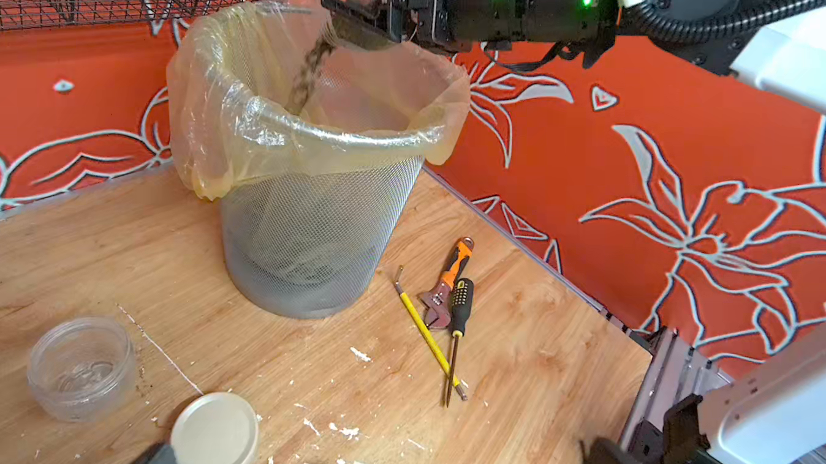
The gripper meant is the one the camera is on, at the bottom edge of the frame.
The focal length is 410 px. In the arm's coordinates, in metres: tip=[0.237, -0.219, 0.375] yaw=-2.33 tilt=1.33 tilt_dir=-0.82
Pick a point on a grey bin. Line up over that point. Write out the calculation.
Grey bin: pixel (309, 240)
Where the gripper would land: below the image
Gap right in the image ≈ -0.020 m
Gap up in the image ≈ 0.295 m
Image right, in the arm's axes = (cos(yaw), sin(yaw)) = (cos(-2.33), sin(-2.33)) = (-0.688, -0.725)
Image up, in the arm's axes = (-sin(yaw), cos(yaw)) = (0.725, -0.688)
Move = gap right × image right + gap up × image up = -0.020 × (-0.688, -0.725) + 0.295 × (0.725, -0.688) = (0.228, -0.188) m
Goal = tip + move = (0.237, -0.219) + (0.228, -0.188) = (0.465, -0.407) m
Length of the move = √(0.228² + (-0.188)²) = 0.296 m
Lined up before the move (within 0.02 m)? 0.296 ≥ 0.02, so no
